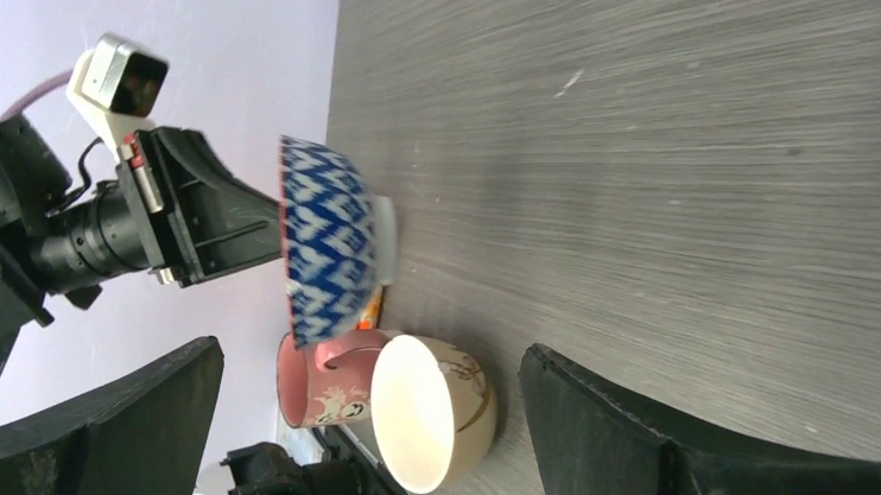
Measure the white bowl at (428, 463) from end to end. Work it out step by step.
True span ~ 10.5 cm
Edges: (433, 340), (433, 489)
Apparent span = 489 - 340 = 149 px
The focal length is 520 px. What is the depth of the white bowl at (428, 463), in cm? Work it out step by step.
Depth = focal length * true span / apparent span = 520 * 10.5 / 149 = 36.6 cm
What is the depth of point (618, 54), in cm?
30.1
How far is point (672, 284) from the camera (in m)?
0.270
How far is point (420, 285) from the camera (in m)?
0.487
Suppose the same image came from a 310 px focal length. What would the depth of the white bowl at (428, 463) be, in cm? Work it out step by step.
Depth = focal length * true span / apparent span = 310 * 10.5 / 149 = 21.8 cm
